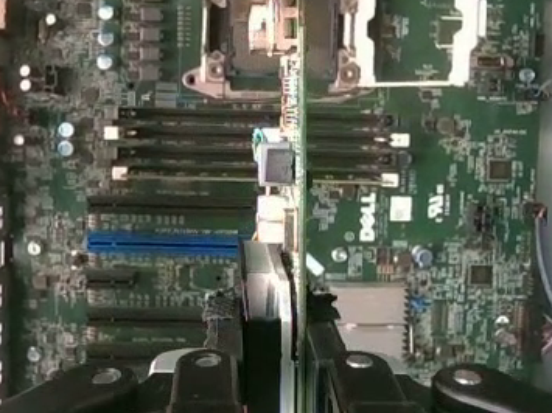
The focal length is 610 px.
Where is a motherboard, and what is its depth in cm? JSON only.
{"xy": [150, 97], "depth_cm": 32.7}
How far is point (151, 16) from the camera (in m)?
0.320
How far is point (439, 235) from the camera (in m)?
0.333
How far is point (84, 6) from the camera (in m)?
0.324
